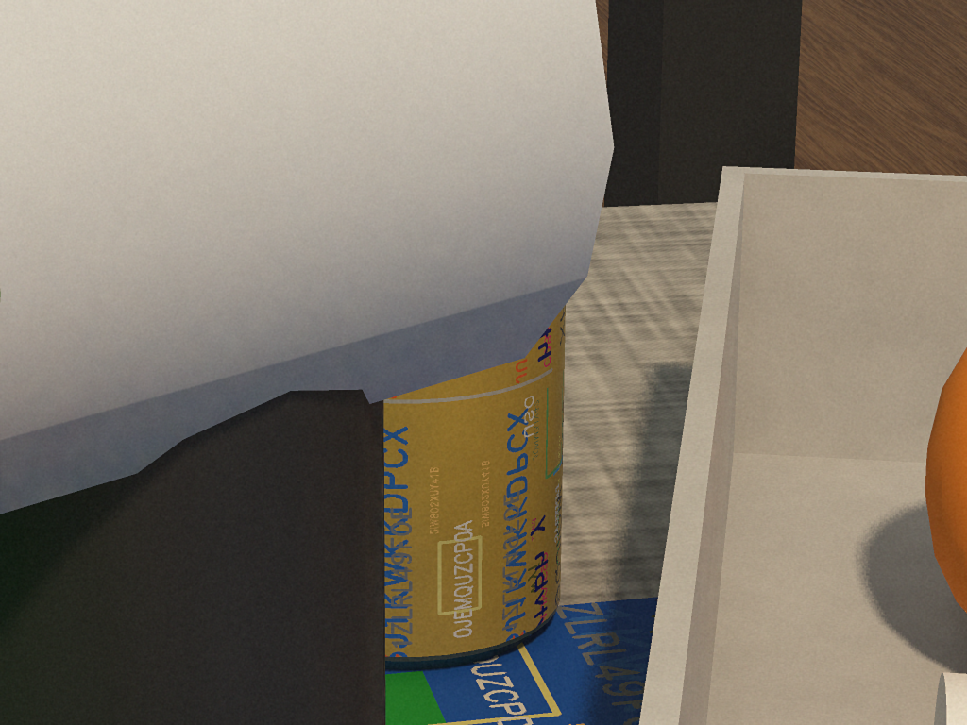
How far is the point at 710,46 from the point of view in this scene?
5.740ft

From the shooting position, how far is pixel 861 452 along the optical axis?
66.7 cm

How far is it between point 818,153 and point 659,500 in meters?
2.828

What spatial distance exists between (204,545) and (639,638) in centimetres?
30.5

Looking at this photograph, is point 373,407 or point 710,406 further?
point 710,406

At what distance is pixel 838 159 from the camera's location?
3.411 m

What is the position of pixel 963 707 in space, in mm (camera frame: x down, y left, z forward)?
(56, -79, 442)

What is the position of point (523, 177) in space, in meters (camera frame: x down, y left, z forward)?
(-0.019, -0.004, 0.284)

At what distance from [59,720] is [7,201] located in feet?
0.224

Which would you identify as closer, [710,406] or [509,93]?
[509,93]

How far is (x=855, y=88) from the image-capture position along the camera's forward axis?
376.1 centimetres

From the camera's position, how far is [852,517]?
2.075 ft

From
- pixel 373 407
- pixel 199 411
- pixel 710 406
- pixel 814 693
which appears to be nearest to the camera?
pixel 199 411

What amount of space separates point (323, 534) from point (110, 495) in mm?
25

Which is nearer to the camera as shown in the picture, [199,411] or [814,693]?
[199,411]

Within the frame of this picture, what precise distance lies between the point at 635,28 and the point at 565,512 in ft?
3.958

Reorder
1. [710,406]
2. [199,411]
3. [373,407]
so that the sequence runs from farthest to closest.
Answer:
[710,406] > [373,407] > [199,411]

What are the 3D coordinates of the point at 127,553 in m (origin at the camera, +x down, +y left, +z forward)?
(0.020, 0.037, 0.280)

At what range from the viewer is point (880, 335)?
656 millimetres

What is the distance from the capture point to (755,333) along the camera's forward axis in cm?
66.0

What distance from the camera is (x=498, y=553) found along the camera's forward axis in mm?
555

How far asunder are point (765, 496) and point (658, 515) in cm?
2.6

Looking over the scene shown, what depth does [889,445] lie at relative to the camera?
2.182ft
